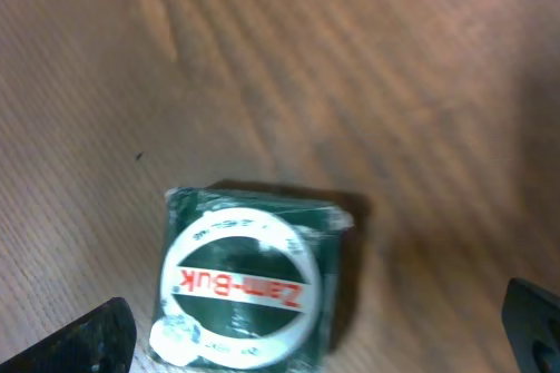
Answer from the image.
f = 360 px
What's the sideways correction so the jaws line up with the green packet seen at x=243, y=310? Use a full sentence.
To be in line with the green packet seen at x=243, y=310, the fingertips should slide 22 mm left.
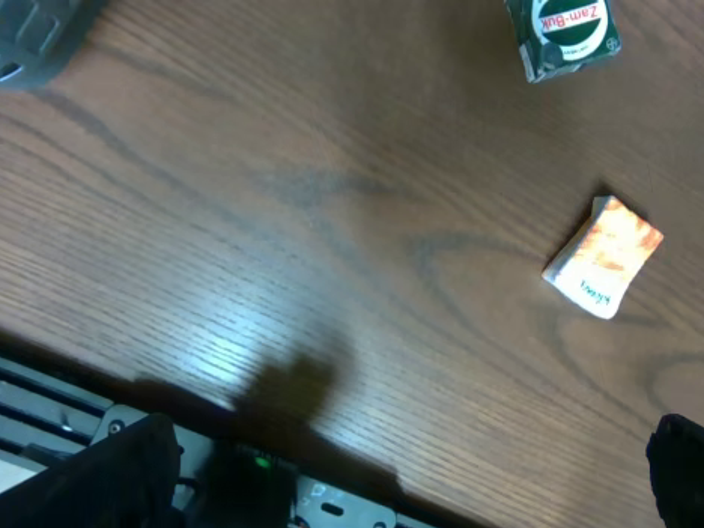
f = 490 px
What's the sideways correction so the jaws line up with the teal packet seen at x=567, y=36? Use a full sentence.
To be in line with the teal packet seen at x=567, y=36, the fingertips should slide 106 mm right.
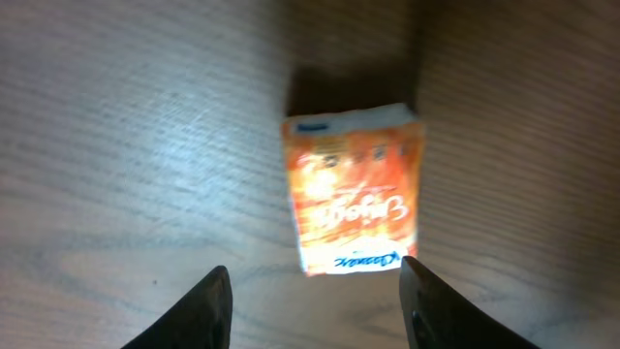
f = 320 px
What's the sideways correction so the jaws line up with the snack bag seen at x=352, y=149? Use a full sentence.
To be in line with the snack bag seen at x=352, y=149, the fingertips should slide 18 mm right.
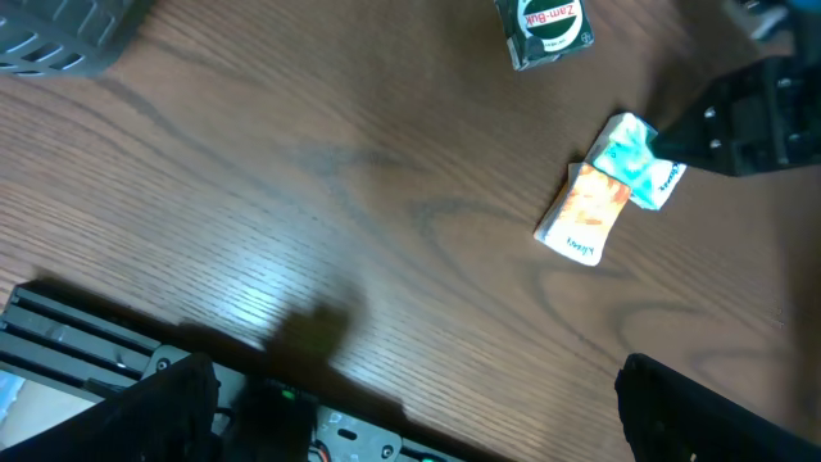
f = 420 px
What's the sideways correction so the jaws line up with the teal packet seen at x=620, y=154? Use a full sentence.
To be in line with the teal packet seen at x=620, y=154, the fingertips should slide 171 mm right.
